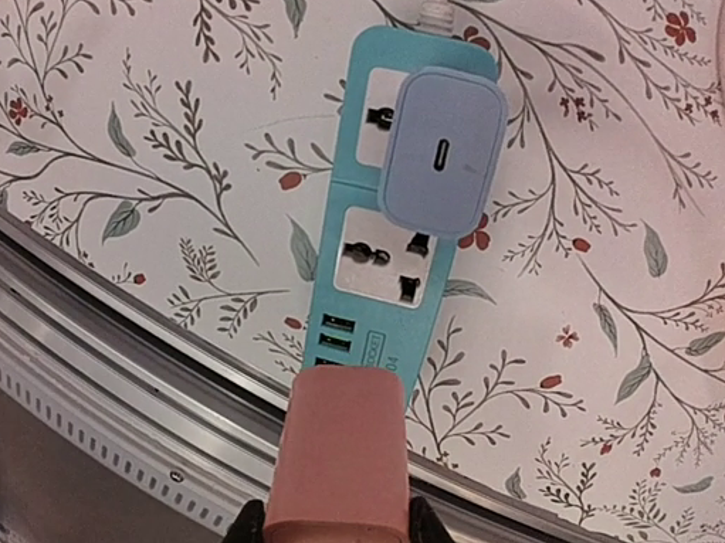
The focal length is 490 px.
Q1. Could you estimate how far pixel (166,377) is from the camera?
A1. 26.8 cm

Q2. What distance is pixel (264,302) from the camera at?
A2. 23.0 cm

Q3. How far into the scene is pixel (278,346), counting from the camera?
A3. 24.0 cm

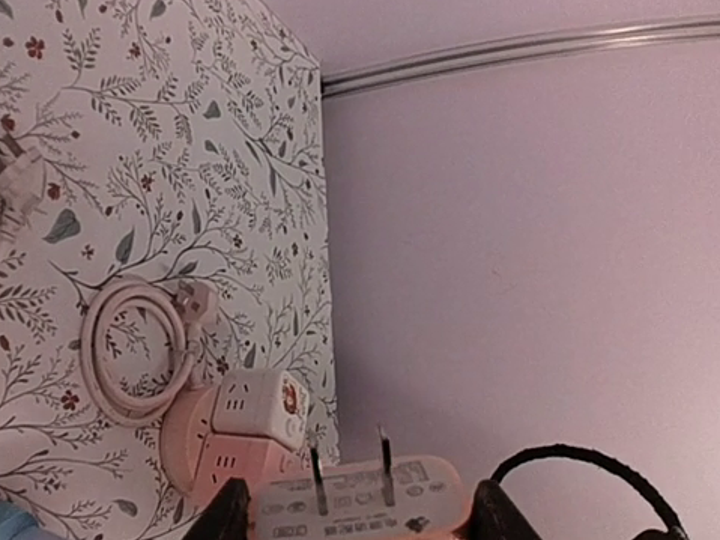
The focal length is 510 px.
Q4. Could you estimate how far pixel (145,109) is from the camera?
A4. 38.6 cm

Q5. What distance is pixel (191,354) from the camera at?
A5. 38.9 cm

Q6. How far into the scene is pixel (253,396), counting from the camera?
A6. 38.8 cm

